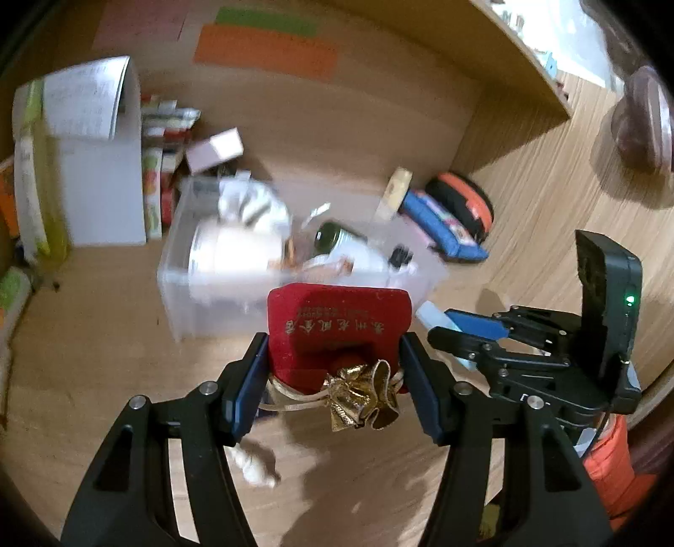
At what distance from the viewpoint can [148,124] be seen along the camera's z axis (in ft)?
0.588

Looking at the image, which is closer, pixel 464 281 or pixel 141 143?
pixel 141 143

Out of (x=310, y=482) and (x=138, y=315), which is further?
(x=138, y=315)

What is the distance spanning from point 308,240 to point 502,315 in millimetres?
224

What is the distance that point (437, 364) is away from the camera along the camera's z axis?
0.088m

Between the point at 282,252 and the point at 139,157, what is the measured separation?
7.48 inches

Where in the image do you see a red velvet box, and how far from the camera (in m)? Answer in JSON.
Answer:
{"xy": [337, 333], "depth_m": 0.104}

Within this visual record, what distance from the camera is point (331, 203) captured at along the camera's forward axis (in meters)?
0.326

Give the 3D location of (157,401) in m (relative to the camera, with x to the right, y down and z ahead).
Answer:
(-0.131, 0.094, 0.138)

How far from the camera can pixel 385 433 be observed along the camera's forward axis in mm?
176

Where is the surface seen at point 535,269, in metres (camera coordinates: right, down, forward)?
(0.339, -0.005, 0.347)

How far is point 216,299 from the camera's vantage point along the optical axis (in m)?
0.166

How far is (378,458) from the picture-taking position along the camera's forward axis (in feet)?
0.516

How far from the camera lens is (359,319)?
0.352ft

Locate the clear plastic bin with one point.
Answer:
(202, 295)

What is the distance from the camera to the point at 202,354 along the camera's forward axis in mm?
183

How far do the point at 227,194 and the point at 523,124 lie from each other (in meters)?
0.495

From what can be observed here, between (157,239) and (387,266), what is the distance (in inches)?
10.69

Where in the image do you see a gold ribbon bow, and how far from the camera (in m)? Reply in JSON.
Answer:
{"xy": [365, 398], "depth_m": 0.099}

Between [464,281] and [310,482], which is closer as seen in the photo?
[310,482]
